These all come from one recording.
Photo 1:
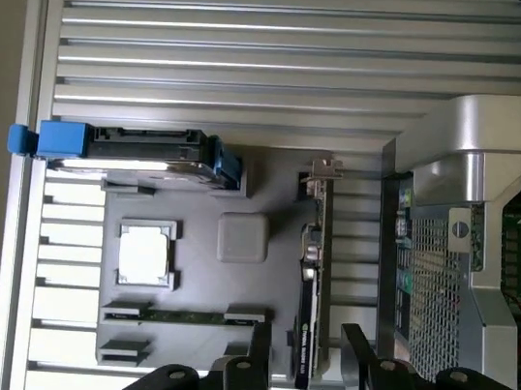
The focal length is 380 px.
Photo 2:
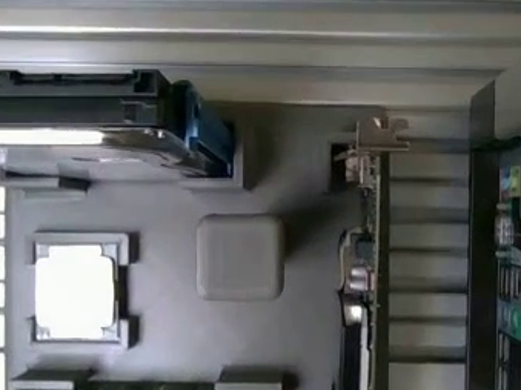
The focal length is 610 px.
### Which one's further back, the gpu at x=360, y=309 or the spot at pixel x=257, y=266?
gpu at x=360, y=309

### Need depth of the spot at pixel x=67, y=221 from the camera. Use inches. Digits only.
14

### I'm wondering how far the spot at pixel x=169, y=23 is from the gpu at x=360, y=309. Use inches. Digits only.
8

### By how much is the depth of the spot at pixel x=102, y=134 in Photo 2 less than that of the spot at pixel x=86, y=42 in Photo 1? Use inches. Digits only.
8

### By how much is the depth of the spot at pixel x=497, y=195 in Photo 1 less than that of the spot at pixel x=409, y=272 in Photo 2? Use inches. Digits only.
6

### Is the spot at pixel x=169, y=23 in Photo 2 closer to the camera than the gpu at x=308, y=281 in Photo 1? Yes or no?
no

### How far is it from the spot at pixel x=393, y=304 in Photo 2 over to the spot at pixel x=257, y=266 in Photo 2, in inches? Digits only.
7

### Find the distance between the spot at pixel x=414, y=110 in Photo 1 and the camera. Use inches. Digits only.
14

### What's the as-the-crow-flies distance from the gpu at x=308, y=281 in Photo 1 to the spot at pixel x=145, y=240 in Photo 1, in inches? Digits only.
6

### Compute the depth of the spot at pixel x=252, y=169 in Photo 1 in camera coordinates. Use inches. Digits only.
14

